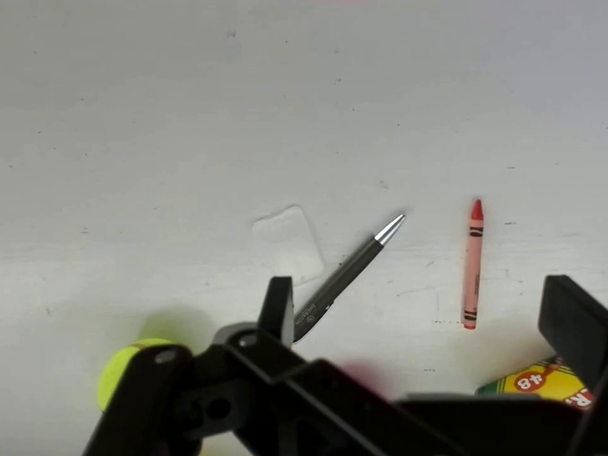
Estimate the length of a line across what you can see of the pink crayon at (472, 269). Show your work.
True size: about 9.1 cm
Endpoints: (468, 329), (477, 199)
Apparent size = sqrt((477 - 468)^2 + (329 - 199)^2) = 130 px
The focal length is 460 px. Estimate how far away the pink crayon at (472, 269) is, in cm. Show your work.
Depth = focal length * true size / apparent size = 460 * 9.1 / 130 = 32.2 cm
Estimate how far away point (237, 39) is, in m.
0.293
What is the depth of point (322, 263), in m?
0.324
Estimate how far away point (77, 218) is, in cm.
31.6
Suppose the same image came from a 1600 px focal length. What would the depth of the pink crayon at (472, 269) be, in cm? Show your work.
Depth = focal length * true size / apparent size = 1600 * 9.1 / 130 = 112.0 cm
